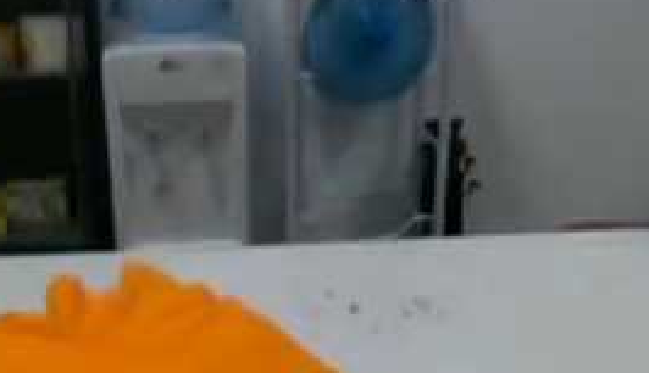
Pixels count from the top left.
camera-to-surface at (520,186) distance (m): 2.24
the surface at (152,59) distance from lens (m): 1.64
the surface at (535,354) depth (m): 0.57
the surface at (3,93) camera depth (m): 1.96
